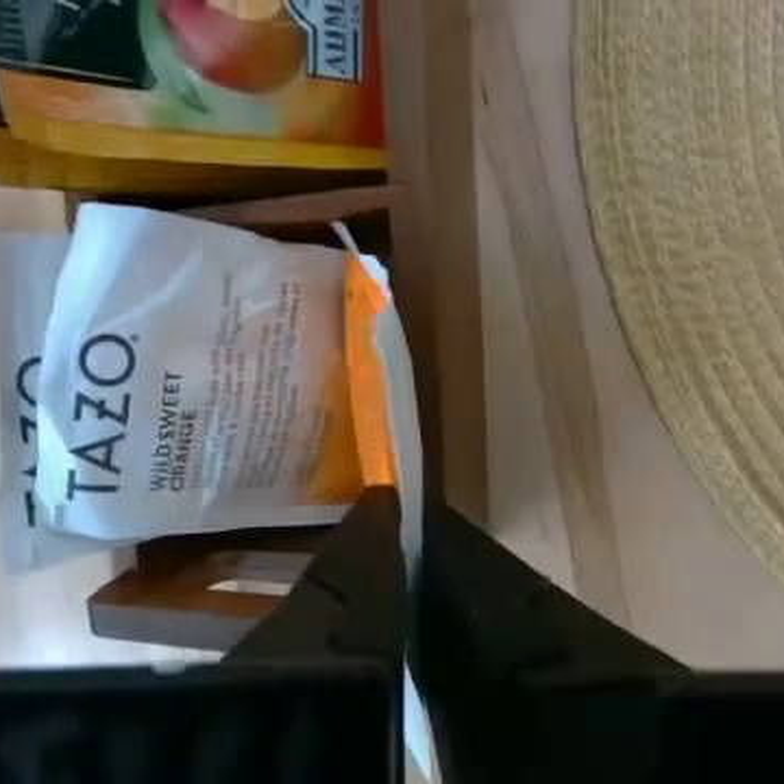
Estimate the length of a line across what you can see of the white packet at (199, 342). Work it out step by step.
Real size ≈ 6.3 cm
Opposite edges: (199, 221), (199, 532)
Size in the image = 532 − 221 = 311 px
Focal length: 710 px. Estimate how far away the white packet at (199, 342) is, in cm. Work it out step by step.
Distance from the camera = focal length × real size / size in the image = 710 × 6.3 / 311 = 14.4 cm
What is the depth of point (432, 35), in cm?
13.2
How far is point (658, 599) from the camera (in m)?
0.17
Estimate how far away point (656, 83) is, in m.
0.15
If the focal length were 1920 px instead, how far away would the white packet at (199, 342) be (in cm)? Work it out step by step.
Distance from the camera = focal length × real size / size in the image = 1920 × 6.3 / 311 = 38.9 cm
